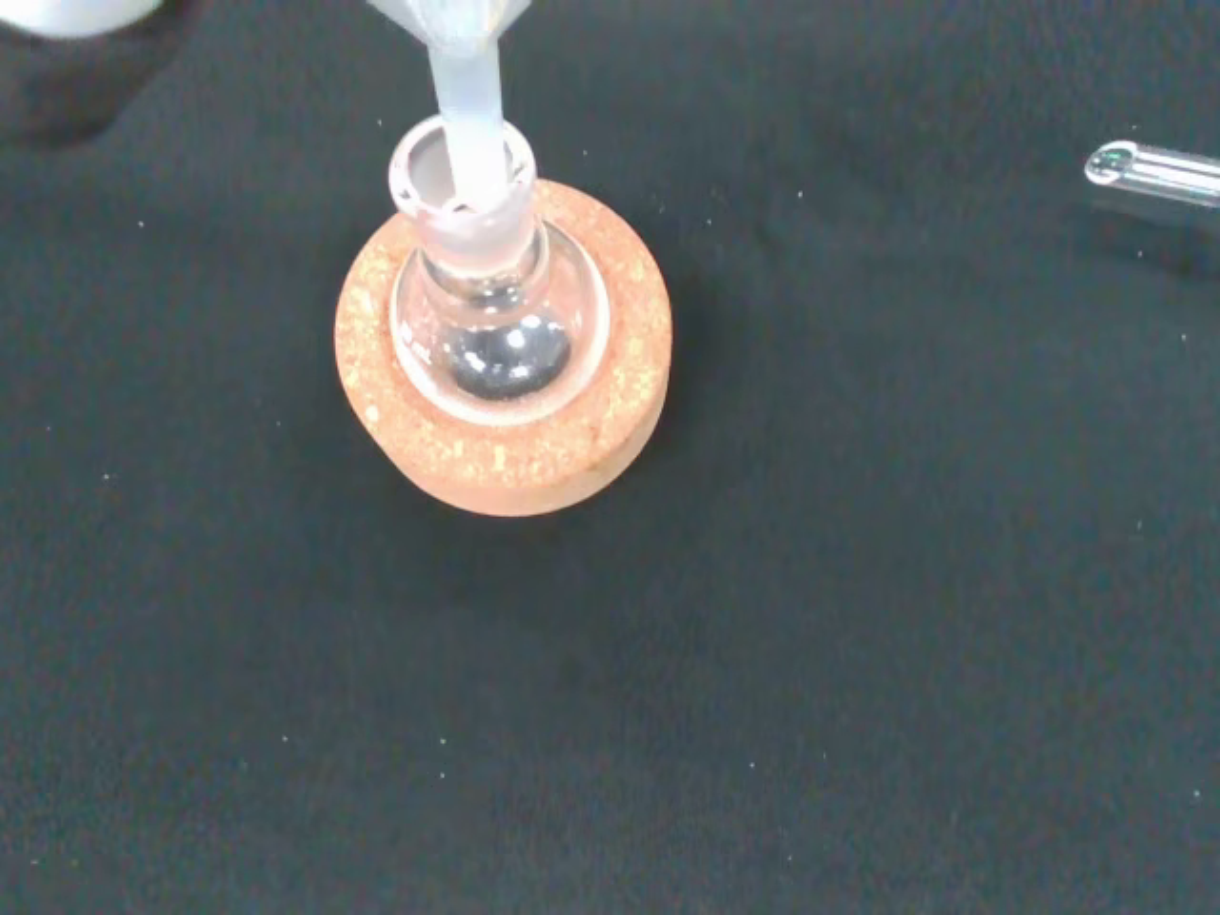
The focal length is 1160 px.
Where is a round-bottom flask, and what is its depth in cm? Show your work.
Location: (498, 304)
Endpoints: (400, 271), (596, 269)
Size in the image = √((596 − 400)² + (271 − 269)²) = 196 px
True size ≈ 4.4 cm
Distance = focal length × true size ÷ size in the image = 1160 × 4.4 ÷ 196 = 26.0 cm
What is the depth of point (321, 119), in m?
0.316
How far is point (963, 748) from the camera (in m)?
0.271
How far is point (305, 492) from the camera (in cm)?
28.8
